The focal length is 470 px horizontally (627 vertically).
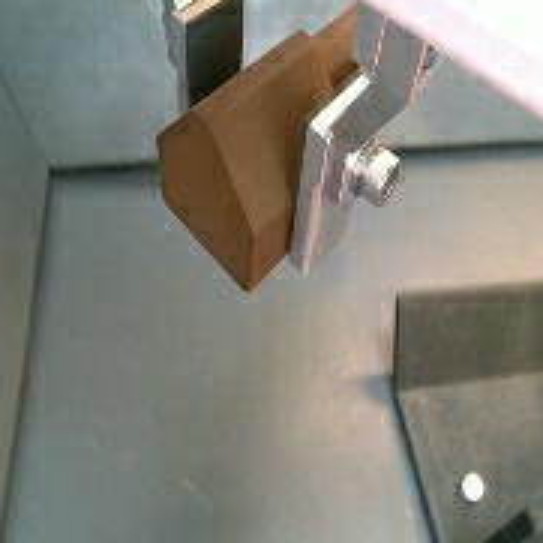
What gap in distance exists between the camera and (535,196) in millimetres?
369

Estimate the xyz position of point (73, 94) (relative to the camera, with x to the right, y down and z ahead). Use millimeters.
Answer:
(-135, -91, 311)

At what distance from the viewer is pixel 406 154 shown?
0.376 meters

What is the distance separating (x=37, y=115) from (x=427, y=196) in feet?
0.918

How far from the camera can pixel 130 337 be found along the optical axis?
0.268m

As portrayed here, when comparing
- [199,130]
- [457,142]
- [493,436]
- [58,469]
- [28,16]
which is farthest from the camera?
[457,142]

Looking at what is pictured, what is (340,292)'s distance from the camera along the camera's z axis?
303 mm

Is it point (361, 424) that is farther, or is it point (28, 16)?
point (28, 16)

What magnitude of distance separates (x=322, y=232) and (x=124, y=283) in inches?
7.27

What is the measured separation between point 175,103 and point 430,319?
0.197 m

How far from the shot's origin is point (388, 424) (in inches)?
10.37

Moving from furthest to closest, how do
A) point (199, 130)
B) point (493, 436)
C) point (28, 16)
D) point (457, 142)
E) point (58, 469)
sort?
point (457, 142) → point (28, 16) → point (493, 436) → point (58, 469) → point (199, 130)

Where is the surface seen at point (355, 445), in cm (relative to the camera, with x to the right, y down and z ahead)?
(4.4, 7.0, 25.4)

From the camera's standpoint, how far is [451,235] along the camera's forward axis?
0.339 meters

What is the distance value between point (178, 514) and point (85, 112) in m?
0.210

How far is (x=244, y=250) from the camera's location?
13.4cm

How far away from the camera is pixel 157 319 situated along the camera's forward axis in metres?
0.276

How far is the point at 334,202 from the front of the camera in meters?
0.126

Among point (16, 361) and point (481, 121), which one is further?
point (481, 121)

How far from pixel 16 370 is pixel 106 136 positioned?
0.138 meters

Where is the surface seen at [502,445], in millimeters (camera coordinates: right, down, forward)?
(122, 69, 258)

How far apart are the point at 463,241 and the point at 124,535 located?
260 millimetres

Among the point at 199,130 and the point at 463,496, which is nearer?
the point at 199,130
